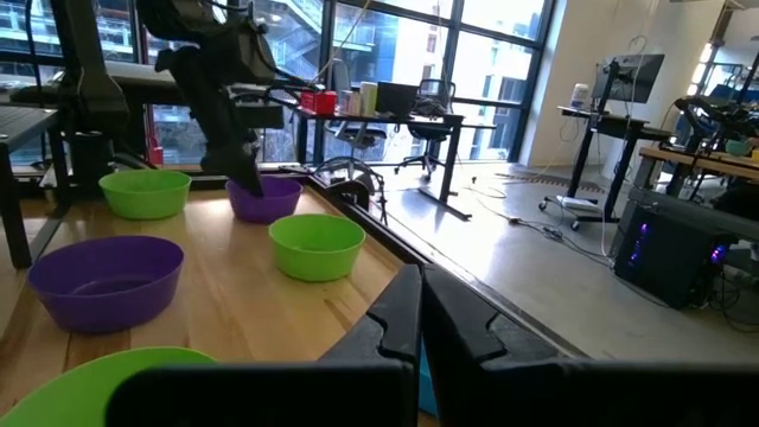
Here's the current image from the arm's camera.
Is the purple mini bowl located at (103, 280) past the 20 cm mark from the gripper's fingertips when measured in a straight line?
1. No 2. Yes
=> 2.
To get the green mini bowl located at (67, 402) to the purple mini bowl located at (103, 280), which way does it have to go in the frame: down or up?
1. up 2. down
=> 1.
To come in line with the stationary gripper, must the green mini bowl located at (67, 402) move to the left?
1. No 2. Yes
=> 1.
